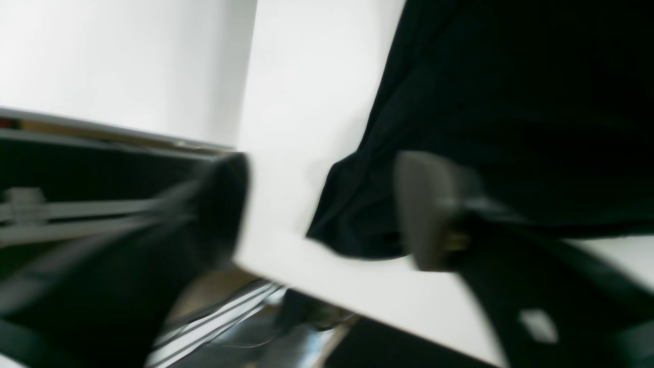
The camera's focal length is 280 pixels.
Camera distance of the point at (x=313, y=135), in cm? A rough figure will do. 28 cm.
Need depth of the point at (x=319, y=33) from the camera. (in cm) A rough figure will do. Estimated at 28 cm.
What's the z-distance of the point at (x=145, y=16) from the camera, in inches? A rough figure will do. It's about 17 in away.
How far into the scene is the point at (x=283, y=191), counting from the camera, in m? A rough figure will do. It's 0.30 m away.
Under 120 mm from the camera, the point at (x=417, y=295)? no
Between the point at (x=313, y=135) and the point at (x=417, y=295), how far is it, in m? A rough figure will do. About 0.17 m, straight-line.
